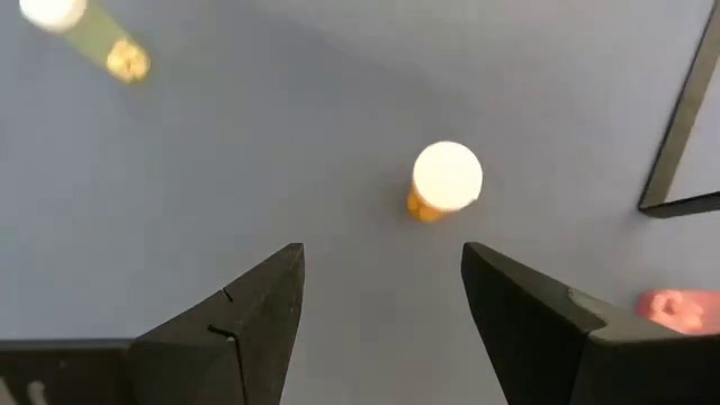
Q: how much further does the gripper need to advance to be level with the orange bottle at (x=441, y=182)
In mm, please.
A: 40 mm
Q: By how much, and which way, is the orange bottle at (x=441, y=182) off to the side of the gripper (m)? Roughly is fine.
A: 0.02 m to the right
